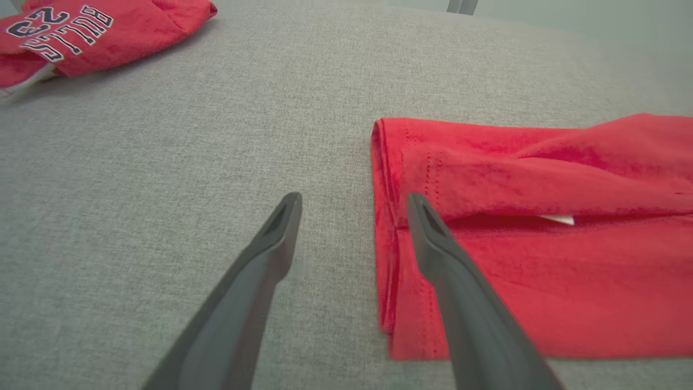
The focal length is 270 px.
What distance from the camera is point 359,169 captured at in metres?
0.16

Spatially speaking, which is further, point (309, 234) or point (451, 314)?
point (309, 234)

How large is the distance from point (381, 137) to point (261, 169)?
0.238 ft

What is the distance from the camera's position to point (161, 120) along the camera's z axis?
0.17 m

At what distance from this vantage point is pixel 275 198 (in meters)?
0.15

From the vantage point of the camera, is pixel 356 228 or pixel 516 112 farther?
pixel 516 112

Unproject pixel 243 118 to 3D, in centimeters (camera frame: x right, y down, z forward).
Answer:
(-6.9, -4.6, 17.9)

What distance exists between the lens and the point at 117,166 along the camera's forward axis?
153 mm

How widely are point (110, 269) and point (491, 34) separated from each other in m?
0.39

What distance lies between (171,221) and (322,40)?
20.9cm

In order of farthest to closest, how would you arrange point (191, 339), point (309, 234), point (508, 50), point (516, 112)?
point (508, 50), point (516, 112), point (309, 234), point (191, 339)

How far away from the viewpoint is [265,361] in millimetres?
110

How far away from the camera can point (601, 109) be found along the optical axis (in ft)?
0.68

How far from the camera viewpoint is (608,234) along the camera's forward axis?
0.14 meters

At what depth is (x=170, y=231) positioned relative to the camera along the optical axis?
0.438 feet

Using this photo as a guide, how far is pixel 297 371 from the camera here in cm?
10.9

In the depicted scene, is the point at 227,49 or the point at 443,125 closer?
the point at 443,125

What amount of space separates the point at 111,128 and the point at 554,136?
11.27 inches

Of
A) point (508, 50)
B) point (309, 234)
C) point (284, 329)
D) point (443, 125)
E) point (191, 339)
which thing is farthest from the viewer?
point (508, 50)

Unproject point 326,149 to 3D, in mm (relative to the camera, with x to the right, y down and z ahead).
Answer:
(-12, -24, 167)

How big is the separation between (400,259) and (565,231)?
96 millimetres

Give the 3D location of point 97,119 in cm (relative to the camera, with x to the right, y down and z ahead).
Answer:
(-17.2, -4.7, 17.6)
